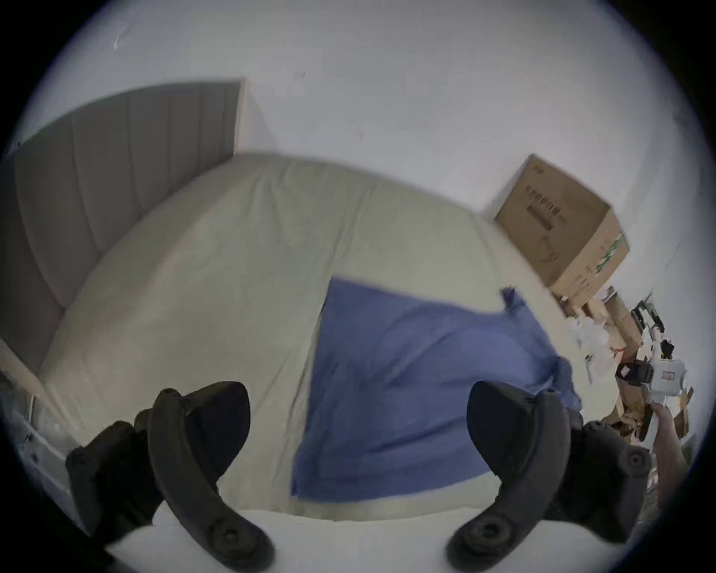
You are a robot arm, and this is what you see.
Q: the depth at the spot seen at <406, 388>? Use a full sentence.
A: Along the camera's viewing axis, the spot seen at <406, 388> is 27.5cm out.
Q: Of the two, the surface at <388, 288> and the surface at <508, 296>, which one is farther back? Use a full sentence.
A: Between the surface at <388, 288> and the surface at <508, 296>, the object deeper in the scene is the surface at <508, 296>.
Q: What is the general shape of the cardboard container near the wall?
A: A rectangular box
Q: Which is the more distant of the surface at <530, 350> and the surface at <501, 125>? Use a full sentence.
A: Between the surface at <530, 350> and the surface at <501, 125>, the object deeper in the scene is the surface at <501, 125>.
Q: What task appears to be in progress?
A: Folding or spreading a cloth item
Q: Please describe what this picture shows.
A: A wide-angle view shows two dark gripper parts in front of a bed with a pale cover, on which a blue cloth item lies, with a grey padded headboard to the left and a cardboard box to the right.
